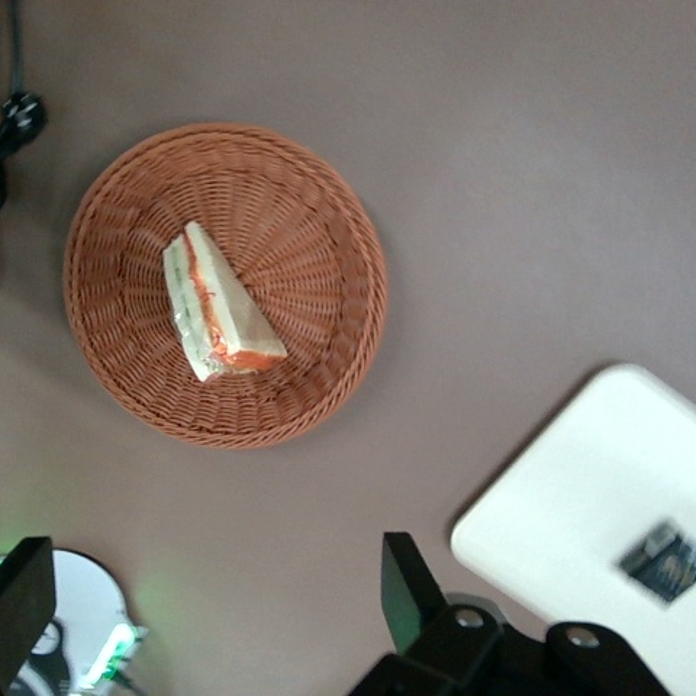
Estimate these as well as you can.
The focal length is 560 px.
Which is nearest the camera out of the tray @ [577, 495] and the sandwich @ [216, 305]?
That would be the sandwich.
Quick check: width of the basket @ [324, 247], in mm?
About 294 millimeters, judging by the image.
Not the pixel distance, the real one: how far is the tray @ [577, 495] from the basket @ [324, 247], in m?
About 0.367 meters apart.
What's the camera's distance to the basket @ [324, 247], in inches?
Approximately 20.6 inches.
